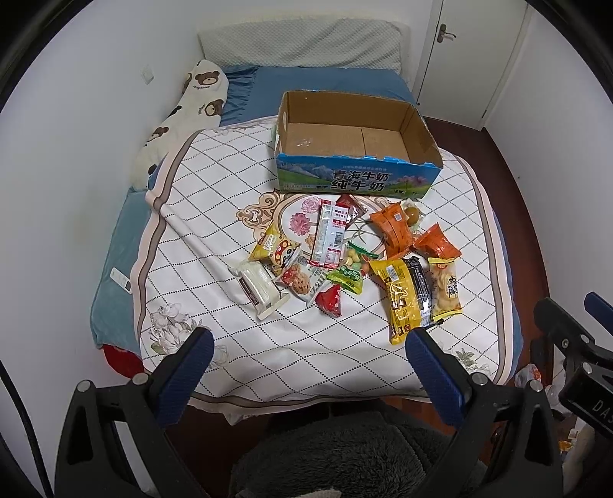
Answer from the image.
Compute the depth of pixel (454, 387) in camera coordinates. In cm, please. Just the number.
6.8

